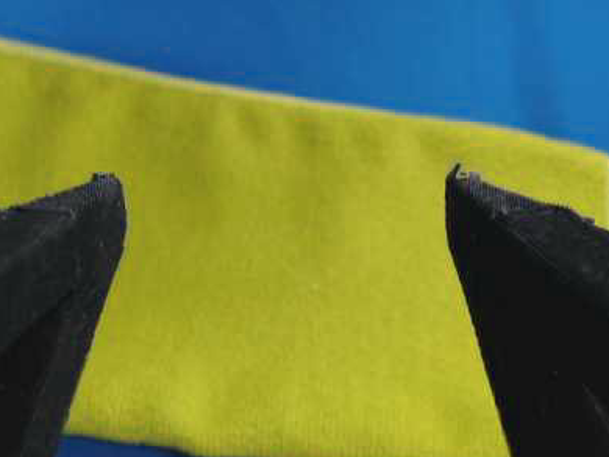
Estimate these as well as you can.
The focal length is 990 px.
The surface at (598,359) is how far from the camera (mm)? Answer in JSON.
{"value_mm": 103}
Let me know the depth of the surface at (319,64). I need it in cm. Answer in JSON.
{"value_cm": 40.8}
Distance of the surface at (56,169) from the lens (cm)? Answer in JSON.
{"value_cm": 36.7}
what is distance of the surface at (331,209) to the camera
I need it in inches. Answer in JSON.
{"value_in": 14.2}
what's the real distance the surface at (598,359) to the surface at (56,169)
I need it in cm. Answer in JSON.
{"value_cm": 29.2}
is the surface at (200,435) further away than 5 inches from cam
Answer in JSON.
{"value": true}
